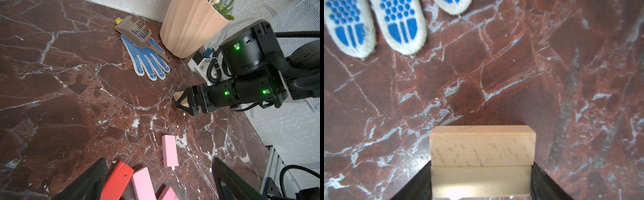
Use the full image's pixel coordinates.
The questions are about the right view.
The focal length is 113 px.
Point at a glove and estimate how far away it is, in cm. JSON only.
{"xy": [400, 25], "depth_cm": 7.5}
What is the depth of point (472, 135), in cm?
7.6
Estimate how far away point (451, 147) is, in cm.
7.7
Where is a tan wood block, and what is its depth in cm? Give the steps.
Pixel: (480, 180)
Edges: (432, 183), (530, 180)
Size in pixels = sqrt((530 - 432)^2 + (183 - 180)^2) = 98 px
Actual size ≈ 7.1 cm
Depth = focal length * actual size / size in pixels = 113 * 7.1 / 98 = 8.2 cm
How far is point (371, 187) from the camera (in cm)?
10.0
